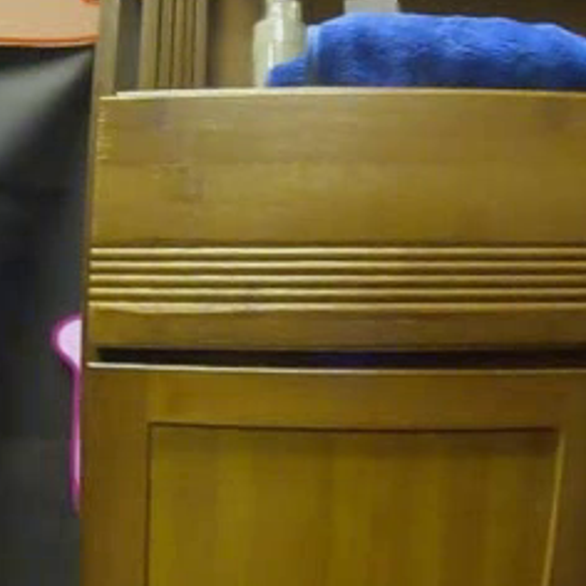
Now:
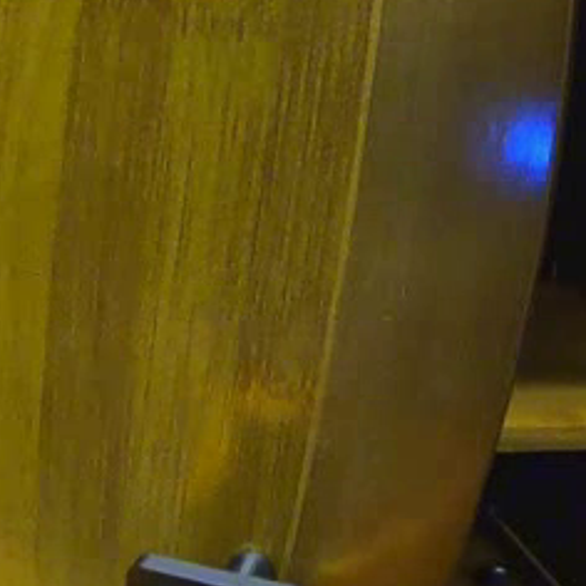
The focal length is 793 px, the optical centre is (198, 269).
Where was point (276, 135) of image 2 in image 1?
[539, 549]
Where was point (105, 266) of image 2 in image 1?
out of view
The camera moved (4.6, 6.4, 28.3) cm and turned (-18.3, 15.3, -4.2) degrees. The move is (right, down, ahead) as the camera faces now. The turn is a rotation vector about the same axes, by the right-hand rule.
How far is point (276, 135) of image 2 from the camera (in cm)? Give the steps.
In image 1: (539, 549)
Lens distortion: too large to triangulate
Depth ≈ 11.4 cm
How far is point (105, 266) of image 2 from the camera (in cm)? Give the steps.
In image 1: out of view, so can't triangulate
Depth ≈ 12.2 cm
